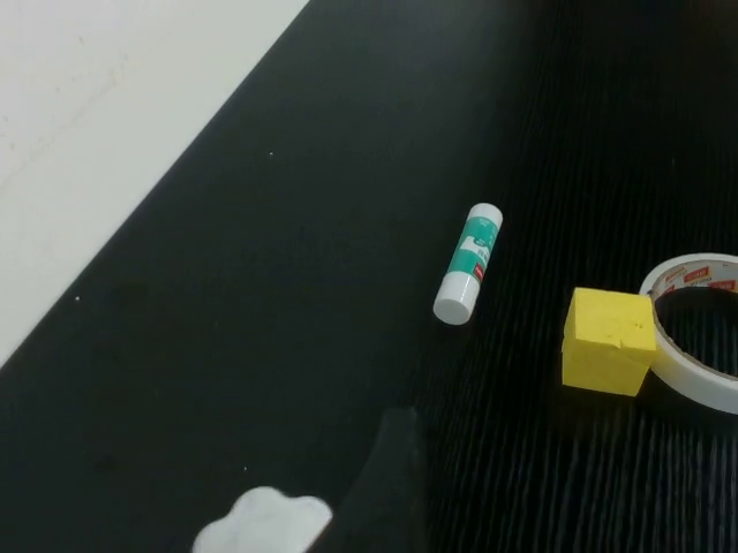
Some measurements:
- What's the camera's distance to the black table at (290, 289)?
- The depth is 40 cm.
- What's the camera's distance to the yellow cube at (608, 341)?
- The depth is 32 cm.
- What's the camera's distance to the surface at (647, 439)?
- The depth is 32 cm.
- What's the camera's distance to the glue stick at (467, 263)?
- The depth is 38 cm.
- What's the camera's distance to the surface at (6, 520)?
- The depth is 30 cm.
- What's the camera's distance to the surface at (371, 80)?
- The depth is 57 cm.
